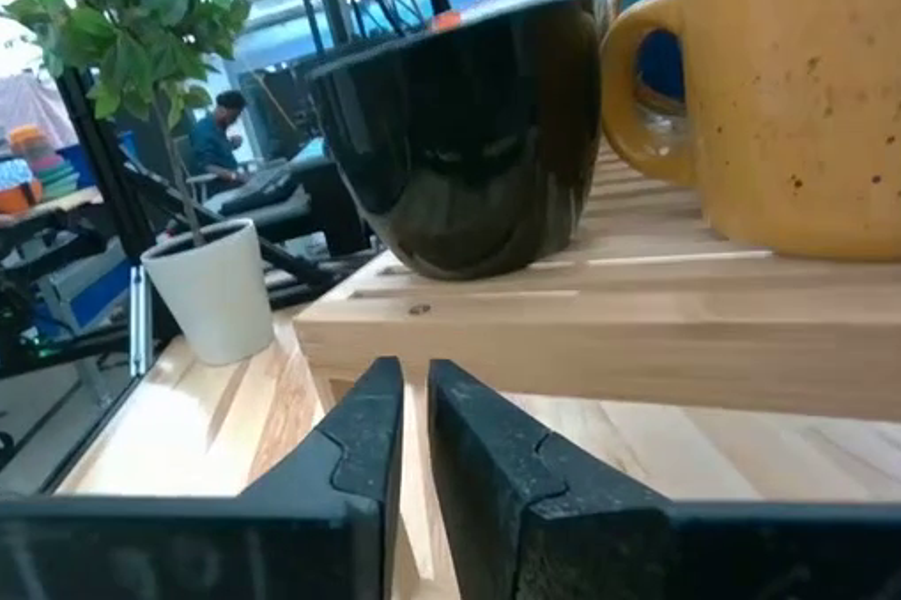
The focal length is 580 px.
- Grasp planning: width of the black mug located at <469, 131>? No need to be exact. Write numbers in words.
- ten centimetres
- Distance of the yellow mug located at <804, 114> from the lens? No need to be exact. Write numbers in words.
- sixteen centimetres
